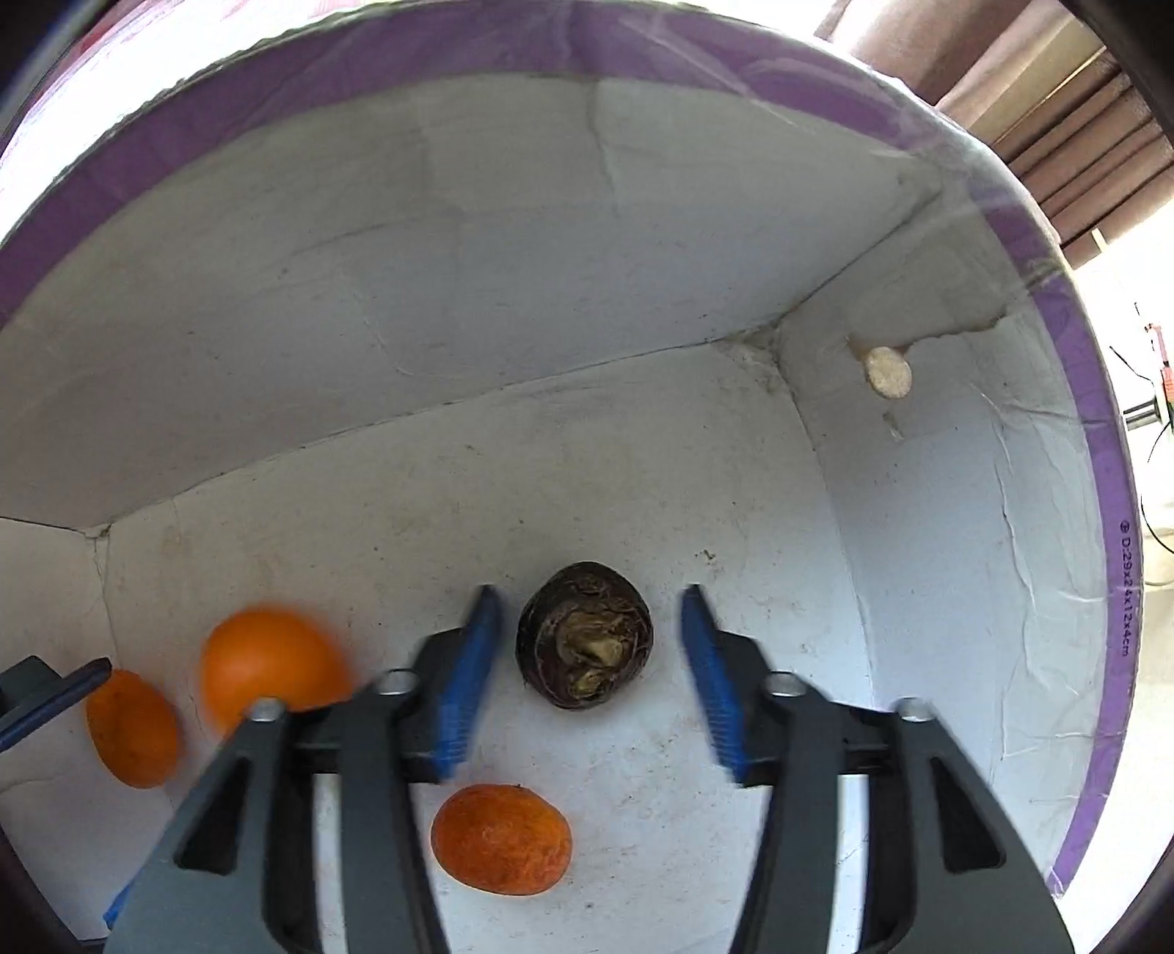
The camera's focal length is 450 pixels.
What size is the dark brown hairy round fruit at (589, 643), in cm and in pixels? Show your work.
Actual size ≈ 3.4 cm
Edge pixels: (536, 593), (629, 681)
Apparent size = √((629 − 536)² + (681 − 593)²) = 128 px
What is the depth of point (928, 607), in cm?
12.0
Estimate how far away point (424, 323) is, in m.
0.092
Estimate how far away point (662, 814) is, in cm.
12.1
